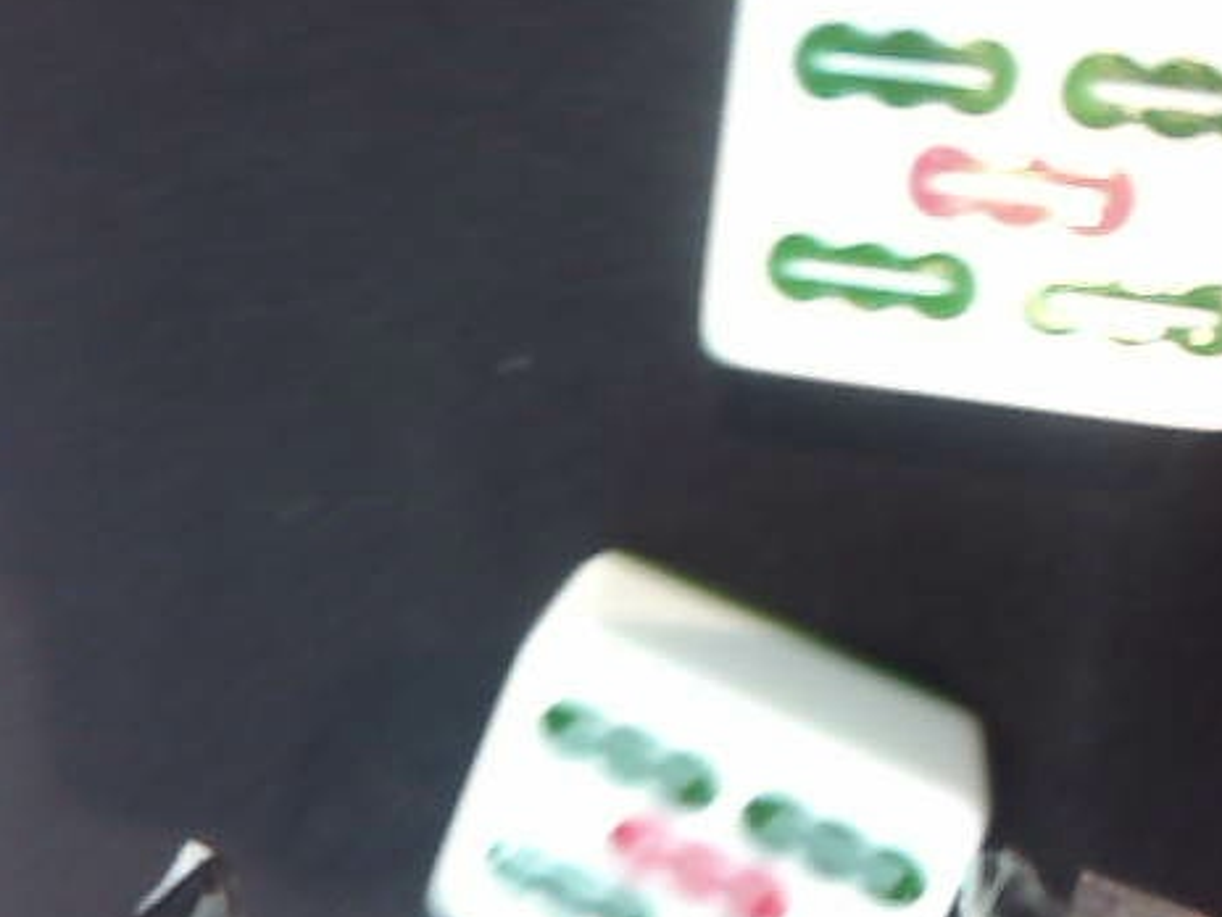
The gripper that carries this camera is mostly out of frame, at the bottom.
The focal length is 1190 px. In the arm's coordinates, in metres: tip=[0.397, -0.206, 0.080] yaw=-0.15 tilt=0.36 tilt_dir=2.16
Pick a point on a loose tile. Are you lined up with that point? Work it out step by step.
Loose tile: at (709, 831)
Spot straight below the gripper: (651, 806)
Error right in the picture: about 0.005 m
Error up in the picture: about -0.001 m
Picture right, in the arm's axes = (cos(yaw), sin(yaw)) = (cos(-0.15), sin(-0.15)) = (0.989, -0.149)
Picture up, in the arm's axes = (-sin(yaw), cos(yaw)) = (0.149, 0.989)
Move = error right * picture right + error up * picture up = 0.005 * (0.989, -0.149) + (-0.001) * (0.149, 0.989) = (0.005, -0.002) m
New position = tip + move = (0.397, -0.206) + (0.005, -0.002) = (0.402, -0.208) m
Distance to move = sqrt(0.005^2 + (-0.002)^2) = 0.005 m
Lined up (within 0.02 m)? 0.005 < 0.02, so yes
